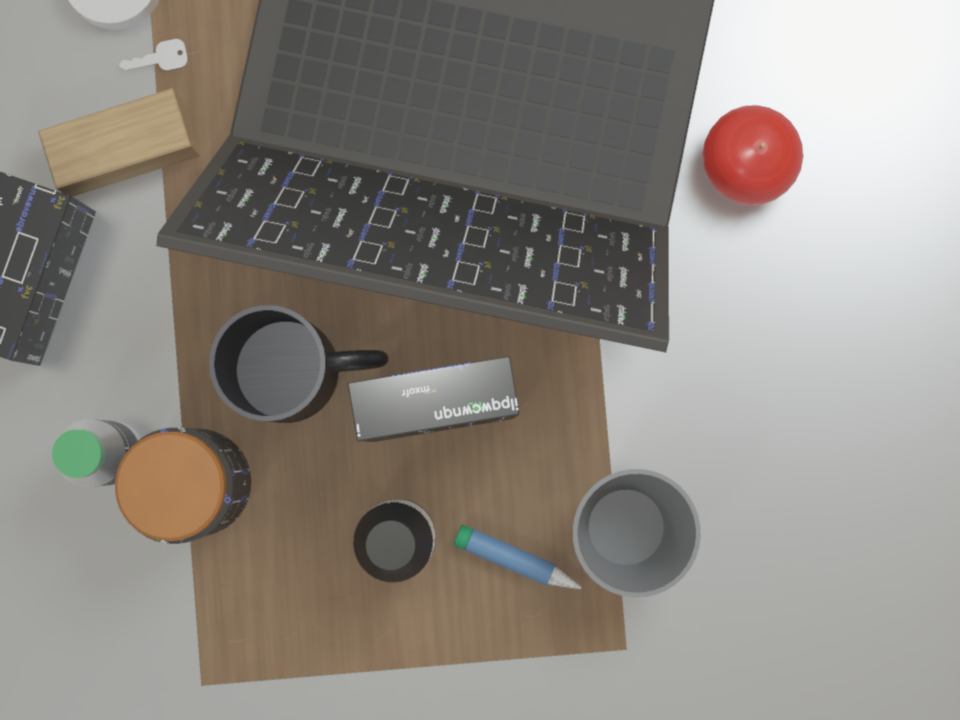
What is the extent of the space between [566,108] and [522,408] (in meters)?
0.205

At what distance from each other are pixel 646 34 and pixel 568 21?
0.054 metres

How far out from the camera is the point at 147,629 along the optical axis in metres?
1.174

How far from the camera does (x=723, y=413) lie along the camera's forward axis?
1182 mm

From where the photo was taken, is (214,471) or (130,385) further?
(130,385)

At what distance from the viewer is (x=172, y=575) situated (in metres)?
1.176

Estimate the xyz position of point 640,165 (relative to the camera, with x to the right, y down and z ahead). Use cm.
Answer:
(10.8, -13.1, 117.7)

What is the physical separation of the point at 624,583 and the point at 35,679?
0.402m

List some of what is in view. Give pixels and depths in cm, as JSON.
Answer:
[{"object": "mug", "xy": [279, 365], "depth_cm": 117.8}, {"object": "cup", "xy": [636, 533], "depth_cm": 117.4}]

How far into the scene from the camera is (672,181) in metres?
1.177

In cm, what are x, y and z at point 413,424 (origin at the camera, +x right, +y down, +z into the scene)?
(-3.8, 3.7, 100.0)

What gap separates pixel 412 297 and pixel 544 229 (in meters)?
0.149

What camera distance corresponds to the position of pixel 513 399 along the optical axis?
100.1 cm

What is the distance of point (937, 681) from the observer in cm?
117.4

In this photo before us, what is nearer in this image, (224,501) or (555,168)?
(224,501)

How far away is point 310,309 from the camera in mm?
1184

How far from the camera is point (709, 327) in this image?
3.887 ft
